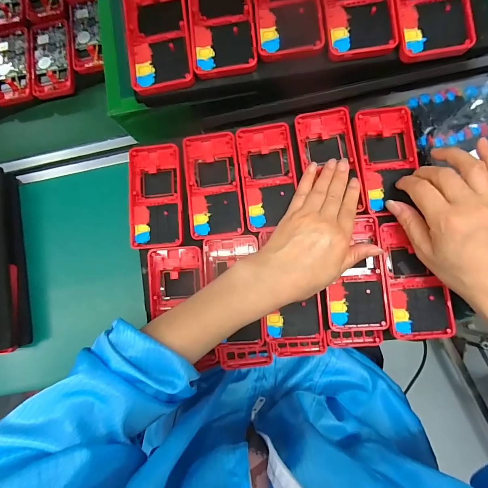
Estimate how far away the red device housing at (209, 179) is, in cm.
35.8
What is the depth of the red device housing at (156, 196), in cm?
36.5
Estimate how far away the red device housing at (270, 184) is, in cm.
36.0
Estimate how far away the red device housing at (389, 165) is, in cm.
35.0
